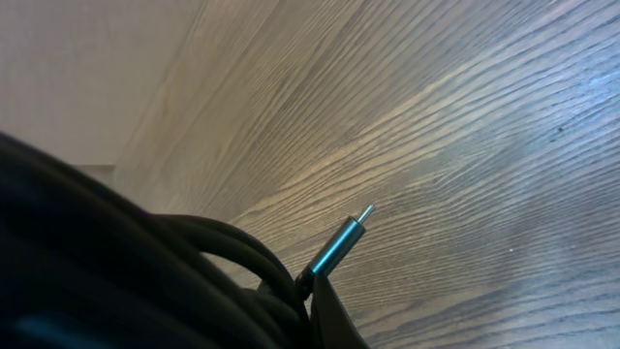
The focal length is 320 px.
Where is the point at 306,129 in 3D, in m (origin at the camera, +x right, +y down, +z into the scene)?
(-0.001, -0.051, 0.370)

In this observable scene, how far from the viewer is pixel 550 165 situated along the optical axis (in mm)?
207

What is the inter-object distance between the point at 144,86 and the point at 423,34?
633mm

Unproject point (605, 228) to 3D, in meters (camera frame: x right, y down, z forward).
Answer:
(0.181, 0.034, 0.189)

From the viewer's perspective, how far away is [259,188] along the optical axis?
17.29 inches

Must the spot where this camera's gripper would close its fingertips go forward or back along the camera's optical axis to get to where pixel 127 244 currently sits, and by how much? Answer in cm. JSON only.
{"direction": "back", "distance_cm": 3.9}

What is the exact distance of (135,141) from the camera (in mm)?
835

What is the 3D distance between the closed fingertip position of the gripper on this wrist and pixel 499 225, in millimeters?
195

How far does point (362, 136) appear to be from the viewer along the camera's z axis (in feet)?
1.029

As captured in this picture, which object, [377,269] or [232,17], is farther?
[232,17]

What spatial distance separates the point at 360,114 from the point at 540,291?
0.663ft

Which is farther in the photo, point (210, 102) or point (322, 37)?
point (210, 102)

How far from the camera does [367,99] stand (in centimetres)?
30.9

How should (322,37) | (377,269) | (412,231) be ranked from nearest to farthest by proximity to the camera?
(412,231), (377,269), (322,37)

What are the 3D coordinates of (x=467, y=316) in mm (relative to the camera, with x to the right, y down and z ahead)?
(127, 114, 247)

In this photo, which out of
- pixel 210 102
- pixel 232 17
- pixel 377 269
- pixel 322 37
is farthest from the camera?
pixel 210 102

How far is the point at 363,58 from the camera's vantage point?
31.1cm

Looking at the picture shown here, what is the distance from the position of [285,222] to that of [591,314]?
0.292 meters

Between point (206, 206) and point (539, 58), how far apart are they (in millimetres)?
496

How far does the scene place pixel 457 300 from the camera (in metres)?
0.252

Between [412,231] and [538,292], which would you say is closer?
[538,292]

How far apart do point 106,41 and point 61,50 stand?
0.256ft

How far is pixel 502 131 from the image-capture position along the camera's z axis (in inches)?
8.93

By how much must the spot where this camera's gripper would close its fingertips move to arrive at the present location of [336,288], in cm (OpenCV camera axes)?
(3.2, 9.1, 24.7)

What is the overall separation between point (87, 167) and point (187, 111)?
21.54 inches

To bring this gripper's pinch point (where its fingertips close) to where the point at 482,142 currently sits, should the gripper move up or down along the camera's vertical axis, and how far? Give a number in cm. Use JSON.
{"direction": "up", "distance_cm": 5.7}

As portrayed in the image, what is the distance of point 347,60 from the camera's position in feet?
1.068
